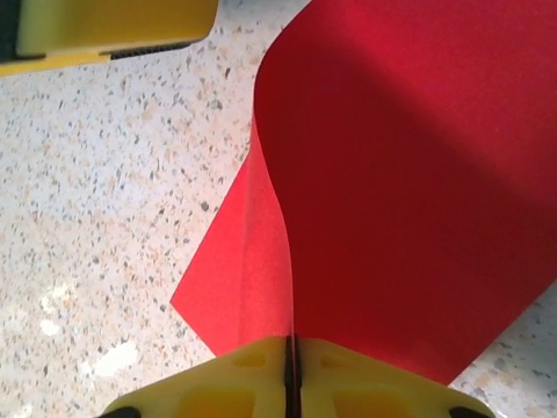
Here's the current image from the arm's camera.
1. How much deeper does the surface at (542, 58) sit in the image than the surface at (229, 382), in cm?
3.0 cm
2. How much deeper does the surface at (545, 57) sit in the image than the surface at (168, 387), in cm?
3.1 cm
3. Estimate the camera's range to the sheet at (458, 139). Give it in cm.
11.2 cm
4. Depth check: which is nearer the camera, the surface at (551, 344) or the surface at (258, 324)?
the surface at (551, 344)
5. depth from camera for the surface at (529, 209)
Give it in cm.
10.5 cm
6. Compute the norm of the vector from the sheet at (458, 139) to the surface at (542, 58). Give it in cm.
2.6 cm
